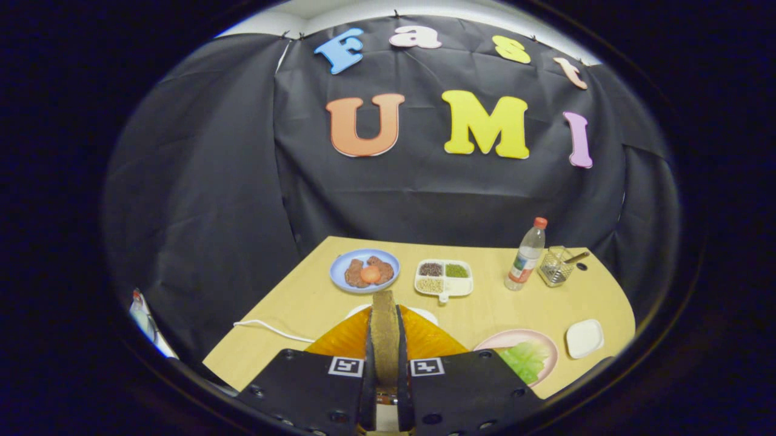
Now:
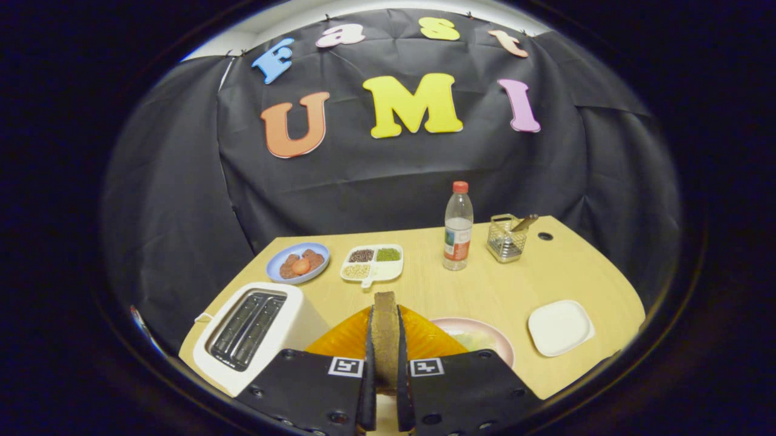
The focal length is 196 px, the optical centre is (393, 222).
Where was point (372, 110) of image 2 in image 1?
[448, 124]
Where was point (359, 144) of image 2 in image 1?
[430, 155]
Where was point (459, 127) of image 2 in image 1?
[526, 155]
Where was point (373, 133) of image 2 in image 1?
[447, 147]
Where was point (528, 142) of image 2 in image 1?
[580, 176]
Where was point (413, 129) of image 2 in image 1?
[485, 150]
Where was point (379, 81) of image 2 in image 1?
[458, 95]
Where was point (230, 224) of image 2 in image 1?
[275, 216]
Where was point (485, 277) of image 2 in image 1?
[537, 298]
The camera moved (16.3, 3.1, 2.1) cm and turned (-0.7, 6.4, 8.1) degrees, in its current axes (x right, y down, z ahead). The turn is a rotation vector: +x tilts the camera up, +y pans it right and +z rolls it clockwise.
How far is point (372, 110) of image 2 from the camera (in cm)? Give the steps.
Match in image 1: (448, 124)
Lens distortion: too large to triangulate
Depth by eye ≈ 63.3 cm
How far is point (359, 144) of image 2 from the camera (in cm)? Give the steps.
Match in image 1: (430, 155)
Lens distortion: too large to triangulate
Depth by eye ≈ 69.2 cm
